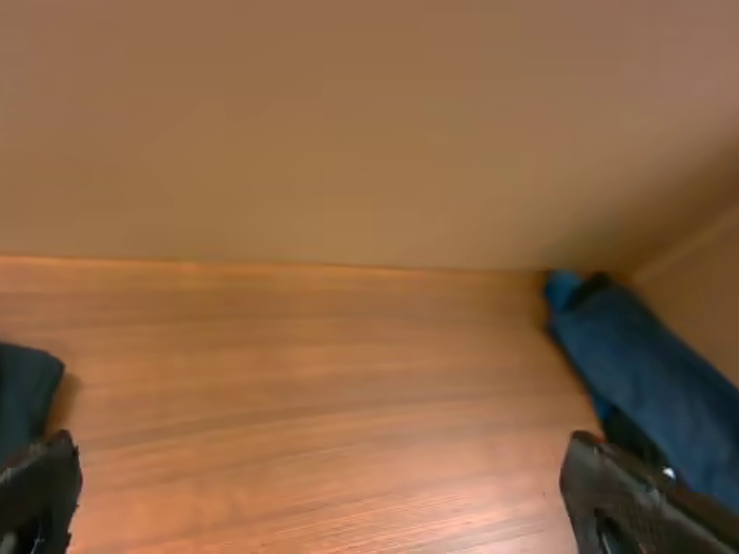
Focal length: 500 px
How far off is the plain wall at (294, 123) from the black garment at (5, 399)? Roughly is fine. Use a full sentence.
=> The plain wall at (294, 123) lies at a distance from the black garment at (5, 399) of about 0.38 meters.
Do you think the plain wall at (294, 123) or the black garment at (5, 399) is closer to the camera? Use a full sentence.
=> Between the plain wall at (294, 123) and the black garment at (5, 399), the lens is nearest to the black garment.
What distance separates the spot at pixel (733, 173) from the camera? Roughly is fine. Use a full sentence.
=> The spot at pixel (733, 173) sits 0.87 meters from the camera.
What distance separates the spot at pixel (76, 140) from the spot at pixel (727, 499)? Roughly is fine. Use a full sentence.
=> The spot at pixel (76, 140) and the spot at pixel (727, 499) sit about 0.91 meters from each other.
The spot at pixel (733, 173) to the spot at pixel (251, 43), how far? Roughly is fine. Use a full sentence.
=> The distance separating the spot at pixel (733, 173) and the spot at pixel (251, 43) is roughly 0.83 meters.
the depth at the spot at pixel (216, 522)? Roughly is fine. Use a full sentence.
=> Judging by eye, the spot at pixel (216, 522) is 0.45 meters from the camera.
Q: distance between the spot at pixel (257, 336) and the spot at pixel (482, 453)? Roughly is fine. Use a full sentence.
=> The spot at pixel (257, 336) and the spot at pixel (482, 453) are 0.32 meters apart.
